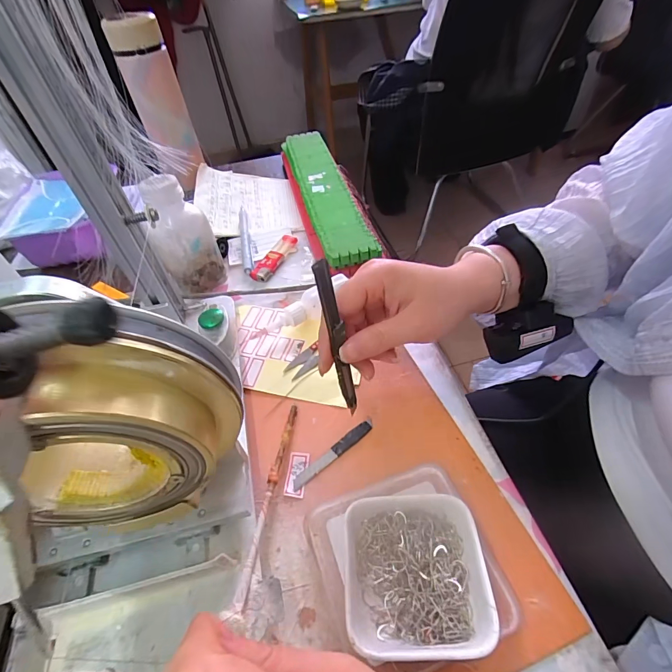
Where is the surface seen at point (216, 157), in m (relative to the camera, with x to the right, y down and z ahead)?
(-0.540, -0.802, 1.704)

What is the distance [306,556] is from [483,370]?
14.27 inches

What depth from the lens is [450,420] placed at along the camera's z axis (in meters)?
0.32

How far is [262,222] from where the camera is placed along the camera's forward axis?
53.0cm

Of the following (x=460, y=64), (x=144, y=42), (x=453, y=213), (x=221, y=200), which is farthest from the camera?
(x=453, y=213)

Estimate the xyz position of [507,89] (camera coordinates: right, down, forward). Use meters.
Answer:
(0.489, -0.701, 1.076)

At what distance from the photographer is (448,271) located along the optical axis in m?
0.29

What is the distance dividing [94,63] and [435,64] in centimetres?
98.1

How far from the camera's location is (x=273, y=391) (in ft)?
1.14

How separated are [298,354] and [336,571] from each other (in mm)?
188

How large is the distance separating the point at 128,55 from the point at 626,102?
2078 mm

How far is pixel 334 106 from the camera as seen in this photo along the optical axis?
1581 mm

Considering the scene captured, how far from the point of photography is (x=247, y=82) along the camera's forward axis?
147.7cm

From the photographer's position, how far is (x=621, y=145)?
0.986ft

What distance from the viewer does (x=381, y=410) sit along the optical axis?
0.33 meters

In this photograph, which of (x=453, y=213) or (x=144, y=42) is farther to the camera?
(x=453, y=213)

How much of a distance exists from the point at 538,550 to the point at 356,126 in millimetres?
1866

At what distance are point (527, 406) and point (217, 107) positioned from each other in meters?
1.68

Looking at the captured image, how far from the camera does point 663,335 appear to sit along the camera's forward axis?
0.24 metres

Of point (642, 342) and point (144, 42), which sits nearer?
point (642, 342)

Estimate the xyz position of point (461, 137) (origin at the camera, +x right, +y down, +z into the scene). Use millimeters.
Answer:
(388, -612, 1168)

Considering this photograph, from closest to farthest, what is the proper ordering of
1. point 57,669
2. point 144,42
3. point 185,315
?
point 57,669 → point 185,315 → point 144,42
